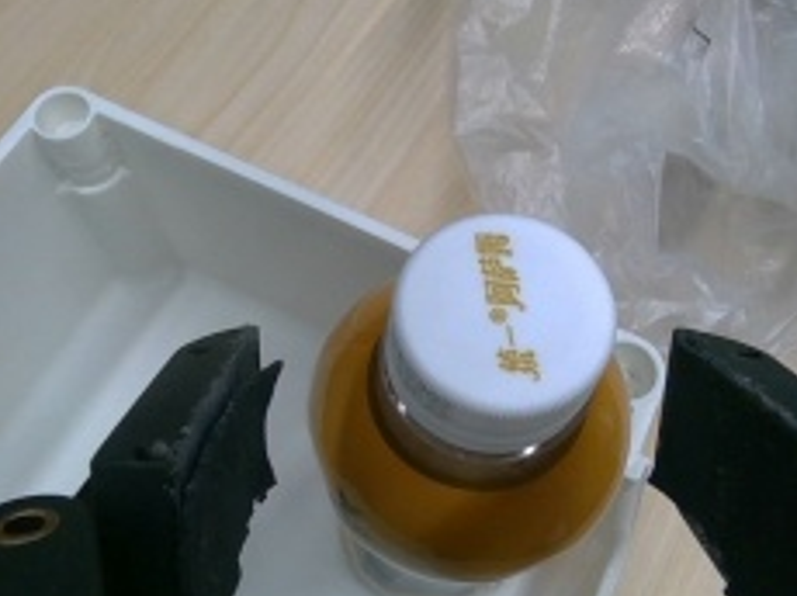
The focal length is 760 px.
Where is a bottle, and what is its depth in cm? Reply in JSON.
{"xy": [466, 382], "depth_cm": 9.3}
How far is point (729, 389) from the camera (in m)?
0.087
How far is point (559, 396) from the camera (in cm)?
9.3
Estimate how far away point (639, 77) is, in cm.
23.0
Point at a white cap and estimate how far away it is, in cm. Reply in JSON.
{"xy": [497, 344], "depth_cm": 9.5}
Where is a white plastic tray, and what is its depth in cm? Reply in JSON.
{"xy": [116, 240], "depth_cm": 26.1}
